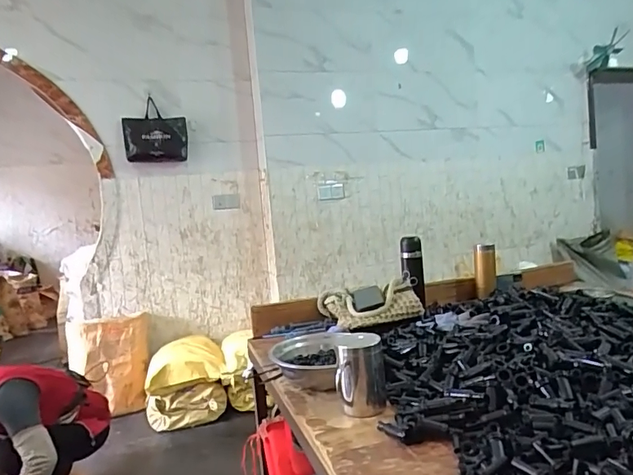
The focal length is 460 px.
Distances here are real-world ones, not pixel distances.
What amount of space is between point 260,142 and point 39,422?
1675 millimetres

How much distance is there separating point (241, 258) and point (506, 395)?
2226 mm

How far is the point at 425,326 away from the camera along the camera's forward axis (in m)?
1.079

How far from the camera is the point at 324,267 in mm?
2747

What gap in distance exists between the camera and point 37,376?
1657mm

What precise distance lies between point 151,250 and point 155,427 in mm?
970

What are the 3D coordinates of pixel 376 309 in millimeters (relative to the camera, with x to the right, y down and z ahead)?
(152, 182, 1156)

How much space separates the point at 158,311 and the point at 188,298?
7.44 inches

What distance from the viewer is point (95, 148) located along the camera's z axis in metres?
2.485

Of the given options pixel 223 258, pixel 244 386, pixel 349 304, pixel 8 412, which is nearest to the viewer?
pixel 349 304

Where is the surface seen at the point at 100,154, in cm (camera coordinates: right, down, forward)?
(-118.0, -45.3, 250.2)

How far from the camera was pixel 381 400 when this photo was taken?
0.787 m

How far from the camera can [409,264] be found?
52.99 inches

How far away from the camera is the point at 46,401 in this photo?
5.429 feet

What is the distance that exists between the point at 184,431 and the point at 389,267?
4.665 feet

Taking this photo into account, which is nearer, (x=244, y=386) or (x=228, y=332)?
(x=244, y=386)

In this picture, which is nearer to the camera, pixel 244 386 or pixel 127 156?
pixel 244 386

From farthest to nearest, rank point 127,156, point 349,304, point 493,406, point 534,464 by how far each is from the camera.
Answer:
point 127,156
point 349,304
point 493,406
point 534,464

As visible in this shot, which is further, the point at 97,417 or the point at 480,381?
the point at 97,417

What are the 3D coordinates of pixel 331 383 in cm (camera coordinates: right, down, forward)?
(2.8, 26.7, 83.8)

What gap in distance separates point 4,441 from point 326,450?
143.4 centimetres

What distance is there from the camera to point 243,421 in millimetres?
2237

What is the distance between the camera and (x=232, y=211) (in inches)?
109.33
